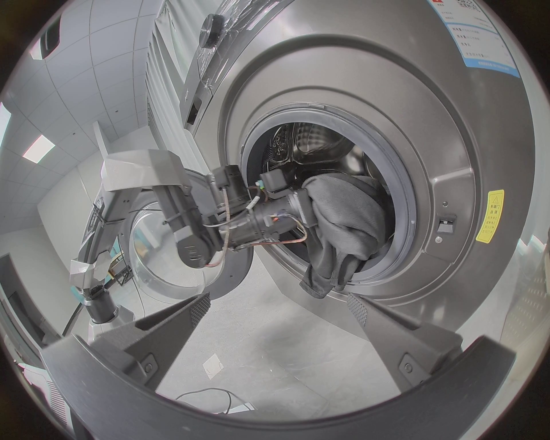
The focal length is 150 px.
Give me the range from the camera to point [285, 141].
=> 50.3cm
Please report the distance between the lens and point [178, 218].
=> 18.8cm
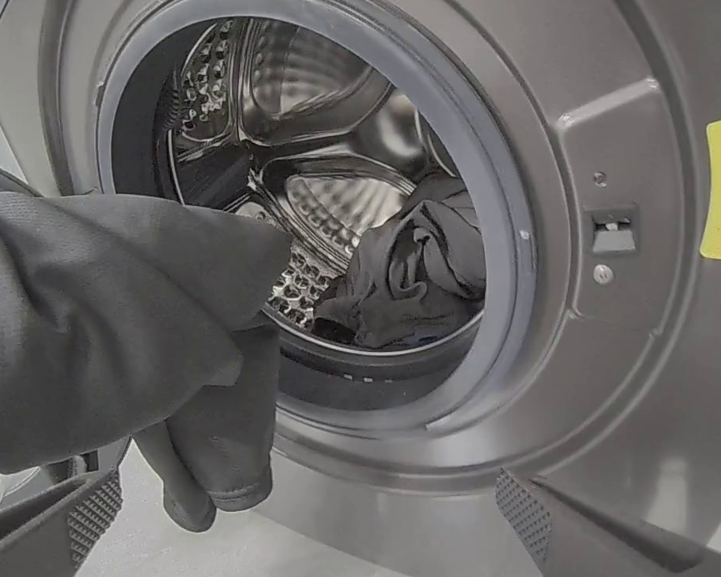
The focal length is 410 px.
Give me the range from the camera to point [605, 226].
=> 15.8cm
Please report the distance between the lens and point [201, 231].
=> 16.9cm
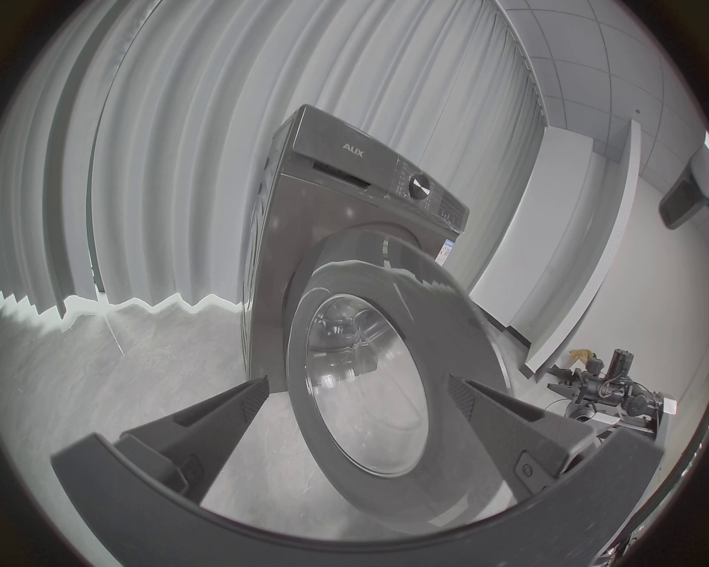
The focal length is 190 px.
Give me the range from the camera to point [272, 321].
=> 43.4cm
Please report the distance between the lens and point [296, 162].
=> 27.6cm
